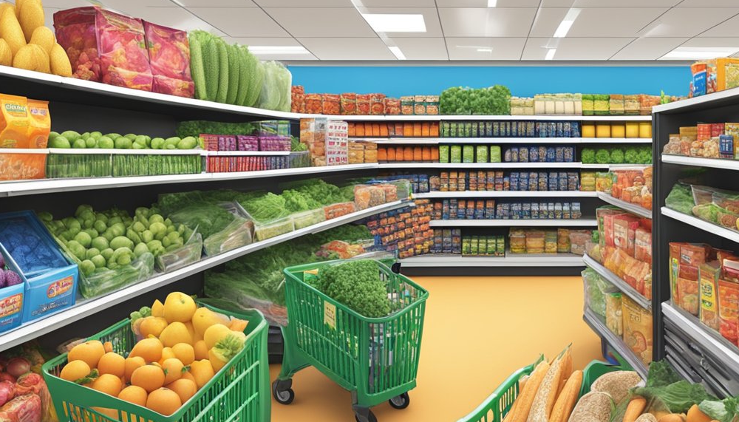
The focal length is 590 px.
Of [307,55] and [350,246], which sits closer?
[350,246]

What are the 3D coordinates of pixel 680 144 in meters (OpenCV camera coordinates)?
(1.67, -0.36, 3.09)

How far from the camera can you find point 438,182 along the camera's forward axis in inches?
307

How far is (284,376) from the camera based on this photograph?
359 cm

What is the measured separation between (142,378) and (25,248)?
1019mm

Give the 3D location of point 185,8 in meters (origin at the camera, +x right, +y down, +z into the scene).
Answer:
(-2.12, -2.34, 7.15)

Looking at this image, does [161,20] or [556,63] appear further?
[556,63]

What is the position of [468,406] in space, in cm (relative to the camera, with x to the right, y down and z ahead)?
(59, 116, 345)

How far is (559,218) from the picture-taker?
759 cm

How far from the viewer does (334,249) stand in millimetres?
5293

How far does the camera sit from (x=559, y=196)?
765 cm

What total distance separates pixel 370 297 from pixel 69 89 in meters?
1.83

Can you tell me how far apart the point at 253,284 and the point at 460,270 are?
3.66 meters

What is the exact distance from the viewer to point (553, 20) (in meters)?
7.08

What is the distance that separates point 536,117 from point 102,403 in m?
6.33

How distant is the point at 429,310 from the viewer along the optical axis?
5725 mm

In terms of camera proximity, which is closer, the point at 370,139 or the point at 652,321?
the point at 652,321

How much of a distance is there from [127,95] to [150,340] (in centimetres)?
151

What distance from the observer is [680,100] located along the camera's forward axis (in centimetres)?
315

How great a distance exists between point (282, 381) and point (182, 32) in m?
2.35

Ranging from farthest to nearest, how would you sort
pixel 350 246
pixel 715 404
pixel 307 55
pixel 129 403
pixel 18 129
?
pixel 307 55, pixel 350 246, pixel 18 129, pixel 129 403, pixel 715 404

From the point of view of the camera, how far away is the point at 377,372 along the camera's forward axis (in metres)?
3.15

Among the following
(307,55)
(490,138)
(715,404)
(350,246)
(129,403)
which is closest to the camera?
(715,404)
